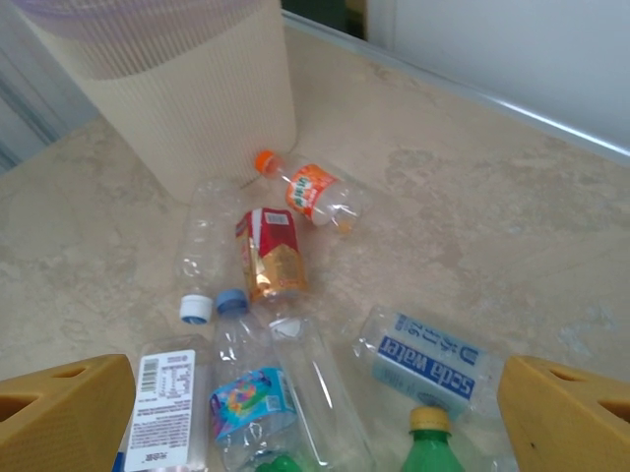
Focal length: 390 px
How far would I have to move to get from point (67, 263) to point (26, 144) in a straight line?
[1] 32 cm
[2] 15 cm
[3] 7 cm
[1]

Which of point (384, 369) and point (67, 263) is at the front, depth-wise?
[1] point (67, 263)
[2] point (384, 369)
[2]

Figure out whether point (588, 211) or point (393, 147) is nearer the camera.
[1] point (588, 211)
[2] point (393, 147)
[1]

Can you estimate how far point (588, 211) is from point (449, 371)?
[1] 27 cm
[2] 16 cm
[1]

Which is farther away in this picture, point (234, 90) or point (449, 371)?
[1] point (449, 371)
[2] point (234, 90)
[2]

